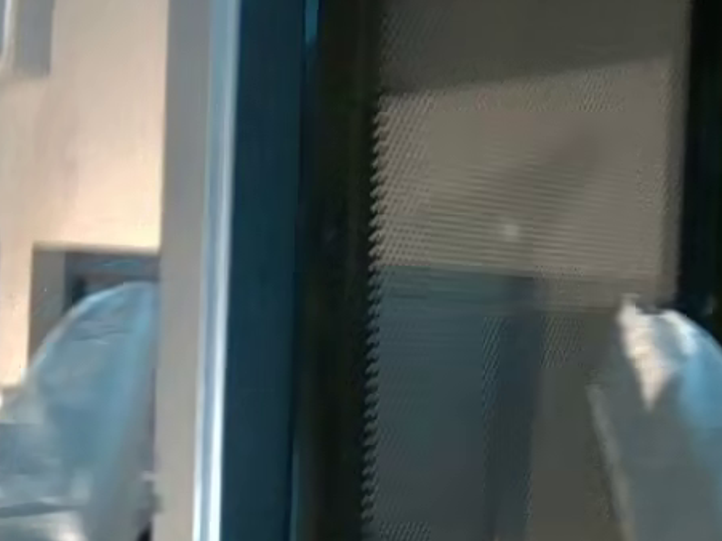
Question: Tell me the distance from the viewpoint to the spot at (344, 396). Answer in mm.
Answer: 269 mm

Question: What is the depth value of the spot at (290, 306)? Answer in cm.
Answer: 25.8 cm

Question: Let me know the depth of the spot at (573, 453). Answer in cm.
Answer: 35.2 cm

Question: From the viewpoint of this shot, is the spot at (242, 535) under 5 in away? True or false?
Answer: false

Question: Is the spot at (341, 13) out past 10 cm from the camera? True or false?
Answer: true

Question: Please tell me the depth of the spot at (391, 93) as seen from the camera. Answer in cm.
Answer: 29.9 cm

